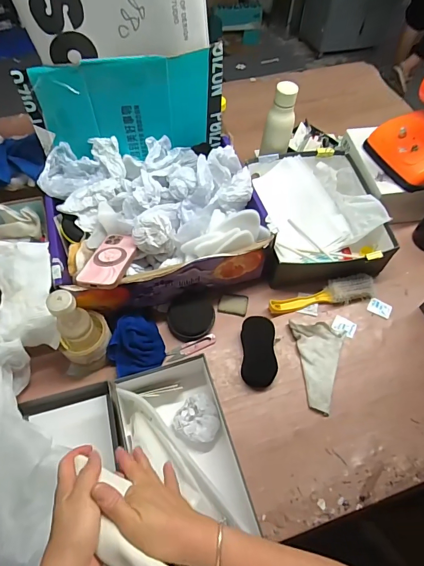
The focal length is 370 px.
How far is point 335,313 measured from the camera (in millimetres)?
767

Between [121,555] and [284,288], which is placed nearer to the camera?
[121,555]

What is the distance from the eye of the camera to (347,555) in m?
1.06

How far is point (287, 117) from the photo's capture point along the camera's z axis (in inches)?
32.53

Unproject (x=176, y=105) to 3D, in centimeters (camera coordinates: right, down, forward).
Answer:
(-6.9, -34.0, 70.6)

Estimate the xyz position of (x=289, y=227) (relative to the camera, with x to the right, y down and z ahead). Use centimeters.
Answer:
(18.1, -12.8, 85.4)

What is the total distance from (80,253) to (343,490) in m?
0.61

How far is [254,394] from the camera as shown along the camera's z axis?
67.4 cm

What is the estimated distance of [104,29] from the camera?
58.2cm

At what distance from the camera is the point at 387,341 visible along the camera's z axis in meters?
0.74

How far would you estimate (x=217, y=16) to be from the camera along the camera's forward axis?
2.41m

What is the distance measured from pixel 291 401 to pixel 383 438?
0.532 feet

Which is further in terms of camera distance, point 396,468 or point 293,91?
point 293,91

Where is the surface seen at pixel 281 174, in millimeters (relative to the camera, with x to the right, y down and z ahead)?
(166, -258, 875)

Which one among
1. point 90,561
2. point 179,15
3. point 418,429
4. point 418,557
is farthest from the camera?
point 418,557

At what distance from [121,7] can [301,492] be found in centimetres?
80.9

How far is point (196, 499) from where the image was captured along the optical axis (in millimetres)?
518

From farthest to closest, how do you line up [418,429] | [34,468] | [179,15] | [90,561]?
[418,429]
[179,15]
[34,468]
[90,561]

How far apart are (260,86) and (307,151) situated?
0.45 metres

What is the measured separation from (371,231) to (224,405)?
475mm

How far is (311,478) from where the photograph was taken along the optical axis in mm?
605

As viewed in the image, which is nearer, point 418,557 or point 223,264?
point 223,264

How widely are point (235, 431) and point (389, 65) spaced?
98.77 inches
